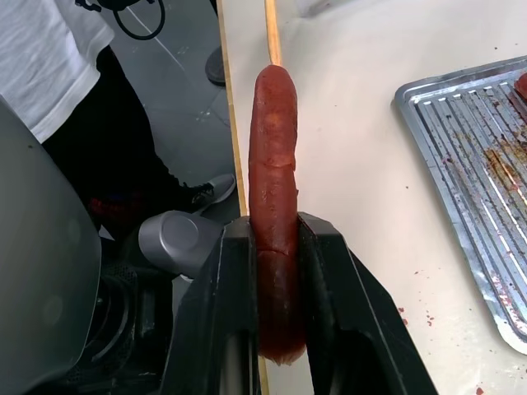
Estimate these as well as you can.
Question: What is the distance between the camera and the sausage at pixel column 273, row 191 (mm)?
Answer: It's roughly 88 mm from the lens.

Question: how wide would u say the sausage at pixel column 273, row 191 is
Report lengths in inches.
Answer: 0.5 in

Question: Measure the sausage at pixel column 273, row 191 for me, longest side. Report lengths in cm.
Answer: Estimated 8.8 cm.

